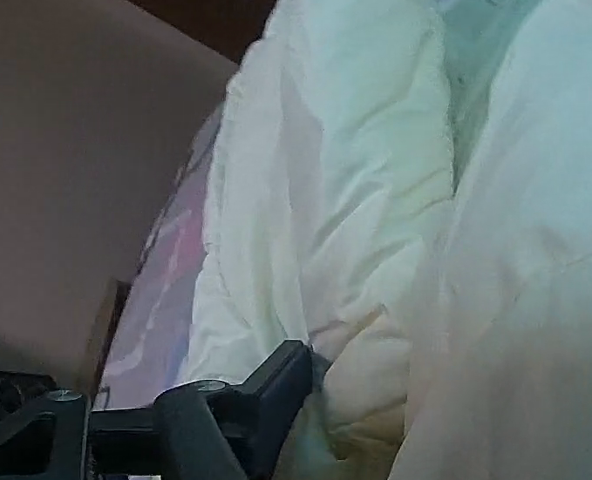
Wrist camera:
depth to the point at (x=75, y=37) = 2.7 meters
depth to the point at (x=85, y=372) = 2.5 meters
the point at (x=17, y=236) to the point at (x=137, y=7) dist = 1.2 meters
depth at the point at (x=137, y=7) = 2.8 meters
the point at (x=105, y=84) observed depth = 2.7 meters
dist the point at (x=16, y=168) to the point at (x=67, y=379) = 0.9 meters
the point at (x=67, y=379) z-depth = 2.5 meters
